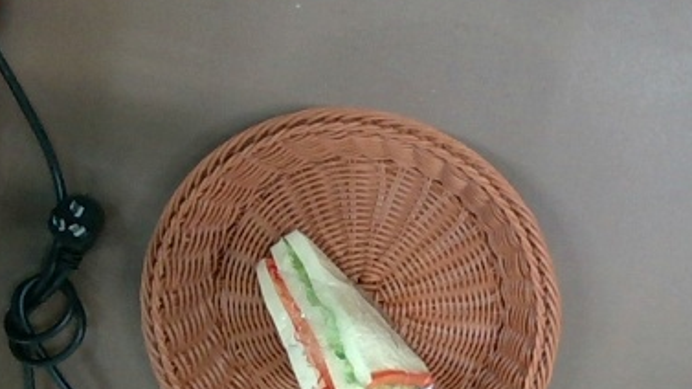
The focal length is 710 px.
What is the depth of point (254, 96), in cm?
53.0
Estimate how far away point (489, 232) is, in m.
0.524
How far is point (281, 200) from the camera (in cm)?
52.8
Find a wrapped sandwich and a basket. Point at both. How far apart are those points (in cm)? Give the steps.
Wrapped sandwich: pixel (336, 356), depth: about 45.9 cm
Basket: pixel (472, 210), depth: about 51.8 cm
Offset across the image: about 13.1 cm
Depth offset = 51.8 - 45.9 = 5.9 cm
Total distance = sqrt(offset across the image^2 + depth offset^2) = sqrt(13.1^2 + 5.9^2) = 14.4 cm
